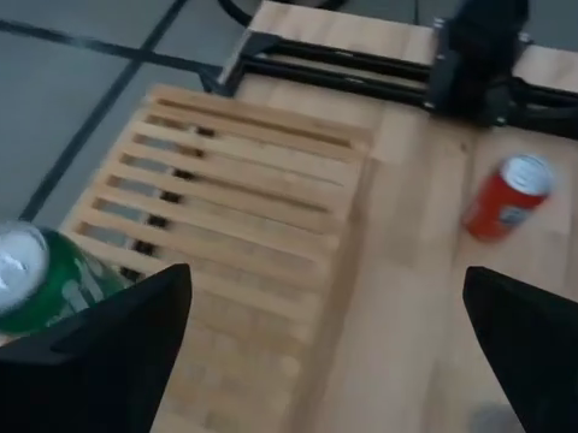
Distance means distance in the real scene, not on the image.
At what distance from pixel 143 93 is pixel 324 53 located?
1.398 metres

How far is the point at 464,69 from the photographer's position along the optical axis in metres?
0.544

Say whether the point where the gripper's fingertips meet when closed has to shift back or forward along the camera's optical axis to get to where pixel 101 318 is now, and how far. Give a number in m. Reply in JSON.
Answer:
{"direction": "back", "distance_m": 0.037}

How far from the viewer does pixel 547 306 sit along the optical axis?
0.078 metres

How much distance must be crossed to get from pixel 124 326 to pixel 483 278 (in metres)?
0.084

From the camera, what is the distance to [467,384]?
0.430m

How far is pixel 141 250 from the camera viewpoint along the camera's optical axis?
36.1cm

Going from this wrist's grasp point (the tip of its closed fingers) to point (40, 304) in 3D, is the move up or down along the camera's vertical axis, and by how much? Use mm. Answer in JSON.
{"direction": "down", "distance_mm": 29}

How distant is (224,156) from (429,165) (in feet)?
1.046

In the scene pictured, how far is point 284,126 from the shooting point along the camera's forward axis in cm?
40.5

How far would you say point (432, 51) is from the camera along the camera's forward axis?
66.5 cm

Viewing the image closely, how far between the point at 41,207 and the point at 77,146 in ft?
1.007

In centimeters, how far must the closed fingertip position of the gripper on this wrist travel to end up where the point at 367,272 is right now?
40.4

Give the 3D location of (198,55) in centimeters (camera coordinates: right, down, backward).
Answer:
(-43.9, -78.0, -190.8)

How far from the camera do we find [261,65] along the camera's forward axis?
662 mm

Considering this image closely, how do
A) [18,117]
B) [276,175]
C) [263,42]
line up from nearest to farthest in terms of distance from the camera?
1. [276,175]
2. [263,42]
3. [18,117]

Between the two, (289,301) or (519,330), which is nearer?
(519,330)

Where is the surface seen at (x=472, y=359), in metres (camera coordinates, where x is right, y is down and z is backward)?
(0.214, 0.166, -0.442)

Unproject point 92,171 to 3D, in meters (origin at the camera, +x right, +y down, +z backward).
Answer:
(-0.812, -0.186, -1.633)

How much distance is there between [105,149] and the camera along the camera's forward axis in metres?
1.679

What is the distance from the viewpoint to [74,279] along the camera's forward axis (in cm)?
23.2

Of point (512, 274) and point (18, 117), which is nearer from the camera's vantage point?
point (512, 274)

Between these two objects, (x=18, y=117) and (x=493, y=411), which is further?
(x=18, y=117)

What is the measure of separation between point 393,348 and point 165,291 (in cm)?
42.0

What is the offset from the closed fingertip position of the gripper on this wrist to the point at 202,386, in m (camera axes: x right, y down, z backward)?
(-0.079, 0.109, -0.186)

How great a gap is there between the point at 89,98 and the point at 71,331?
6.754ft

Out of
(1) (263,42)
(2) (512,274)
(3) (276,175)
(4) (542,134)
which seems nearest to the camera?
(3) (276,175)
